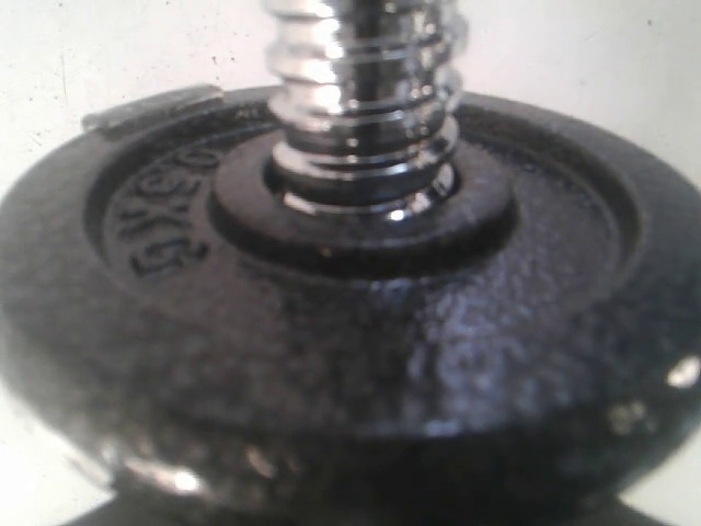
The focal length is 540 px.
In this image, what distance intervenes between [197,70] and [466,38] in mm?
89

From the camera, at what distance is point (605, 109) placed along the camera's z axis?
0.18 metres

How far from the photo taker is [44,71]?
0.583 ft

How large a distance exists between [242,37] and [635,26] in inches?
5.11

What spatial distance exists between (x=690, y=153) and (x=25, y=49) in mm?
224

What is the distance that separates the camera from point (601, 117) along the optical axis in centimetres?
18.5

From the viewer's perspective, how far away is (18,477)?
20.0 centimetres

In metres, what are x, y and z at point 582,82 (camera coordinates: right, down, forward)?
(0.079, -0.052, 0.183)

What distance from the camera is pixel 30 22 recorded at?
0.574 feet

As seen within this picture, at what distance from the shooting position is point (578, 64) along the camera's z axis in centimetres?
18.3

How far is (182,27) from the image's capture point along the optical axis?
173 mm

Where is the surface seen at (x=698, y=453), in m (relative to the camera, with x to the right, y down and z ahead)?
(0.127, 0.078, 0.198)

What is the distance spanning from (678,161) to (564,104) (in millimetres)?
44

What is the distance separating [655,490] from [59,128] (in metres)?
0.25

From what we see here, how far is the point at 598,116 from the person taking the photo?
0.606ft

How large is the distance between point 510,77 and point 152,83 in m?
0.12

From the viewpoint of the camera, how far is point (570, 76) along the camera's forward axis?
0.600 feet

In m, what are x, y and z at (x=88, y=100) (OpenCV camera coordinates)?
(-0.085, -0.045, 0.178)
